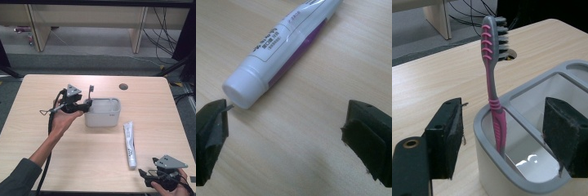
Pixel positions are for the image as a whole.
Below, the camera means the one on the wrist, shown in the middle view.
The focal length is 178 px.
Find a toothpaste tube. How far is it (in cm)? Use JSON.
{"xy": [285, 45], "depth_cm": 14.7}
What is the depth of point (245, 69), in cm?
13.1
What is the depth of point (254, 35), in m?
0.192
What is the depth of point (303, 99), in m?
0.151
